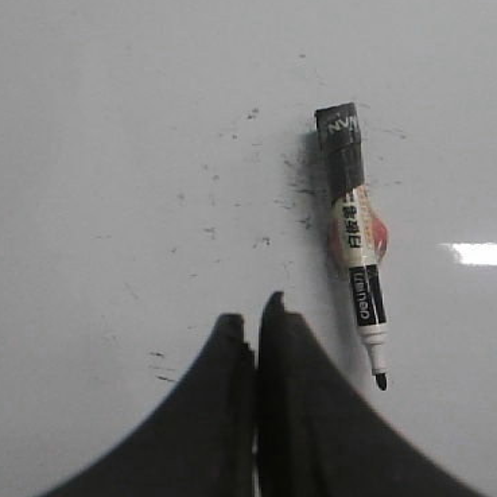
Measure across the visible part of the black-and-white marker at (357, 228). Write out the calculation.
Physical size: about 11.3 cm
Edges: (327, 108), (385, 336)
Apparent size = sqrt((385 - 327)^2 + (336 - 108)^2) = 235 px
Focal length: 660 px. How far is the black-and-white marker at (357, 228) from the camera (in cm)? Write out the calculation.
Distance from the camera = focal length * physical size / apparent size = 660 * 11.3 / 235 = 31.7 cm
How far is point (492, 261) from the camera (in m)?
0.348
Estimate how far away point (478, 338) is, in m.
0.342
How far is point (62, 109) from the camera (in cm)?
38.0
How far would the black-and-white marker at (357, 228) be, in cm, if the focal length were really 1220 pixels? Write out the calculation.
Distance from the camera = focal length * physical size / apparent size = 1220 * 11.3 / 235 = 58.7 cm
